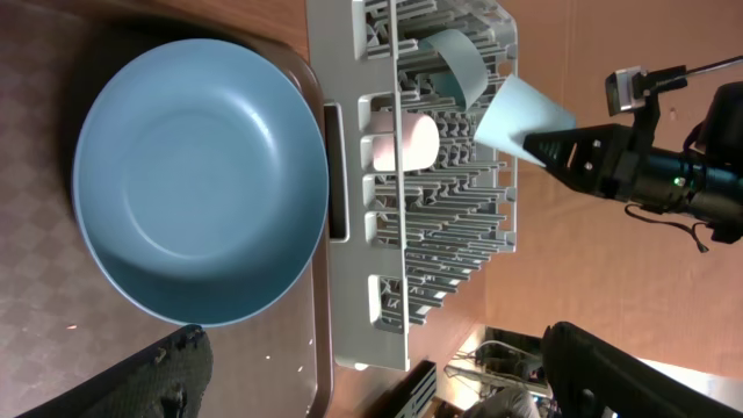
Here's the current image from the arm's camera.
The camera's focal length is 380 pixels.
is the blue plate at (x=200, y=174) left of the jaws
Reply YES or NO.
YES
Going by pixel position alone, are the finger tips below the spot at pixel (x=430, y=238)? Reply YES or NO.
YES
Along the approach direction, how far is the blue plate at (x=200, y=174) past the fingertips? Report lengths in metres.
0.211 metres
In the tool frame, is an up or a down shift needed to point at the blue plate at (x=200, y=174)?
down
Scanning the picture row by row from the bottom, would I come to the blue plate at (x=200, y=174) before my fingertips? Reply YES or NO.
NO
